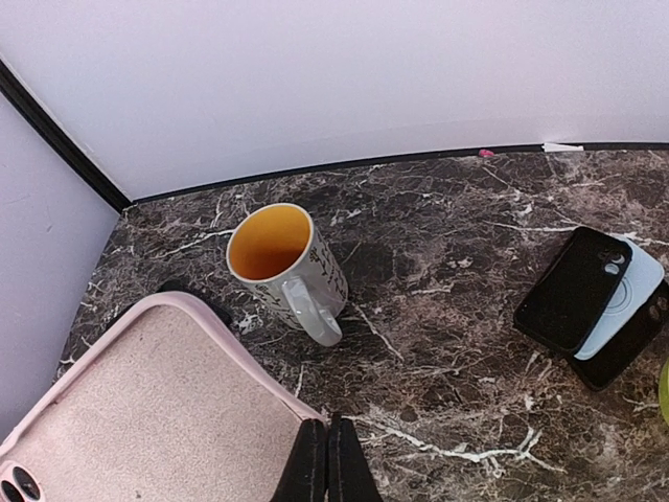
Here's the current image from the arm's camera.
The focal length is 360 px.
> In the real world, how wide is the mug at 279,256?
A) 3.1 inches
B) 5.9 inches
A
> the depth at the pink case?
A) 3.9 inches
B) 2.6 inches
A
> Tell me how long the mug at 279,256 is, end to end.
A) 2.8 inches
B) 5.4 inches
B
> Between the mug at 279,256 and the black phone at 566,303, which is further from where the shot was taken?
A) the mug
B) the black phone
A
